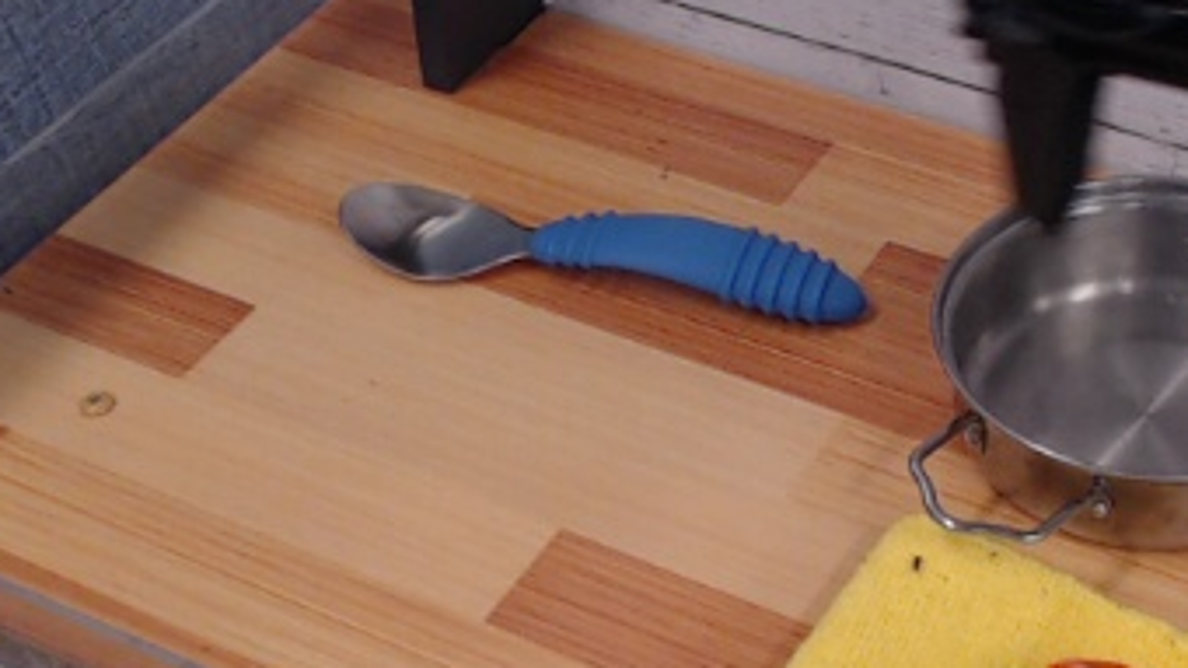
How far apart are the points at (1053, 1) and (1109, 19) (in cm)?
1.1
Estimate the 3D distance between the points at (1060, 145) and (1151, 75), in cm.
2.2
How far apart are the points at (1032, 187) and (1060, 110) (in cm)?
2.2
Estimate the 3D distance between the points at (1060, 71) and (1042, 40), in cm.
0.7
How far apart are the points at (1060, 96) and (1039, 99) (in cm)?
0.4
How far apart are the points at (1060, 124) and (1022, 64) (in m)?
0.01
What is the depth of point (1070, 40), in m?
0.39
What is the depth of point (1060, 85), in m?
0.39
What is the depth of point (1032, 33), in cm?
38.7
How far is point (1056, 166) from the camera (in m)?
0.41
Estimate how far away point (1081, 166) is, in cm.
43.1
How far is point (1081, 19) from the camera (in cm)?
39.3
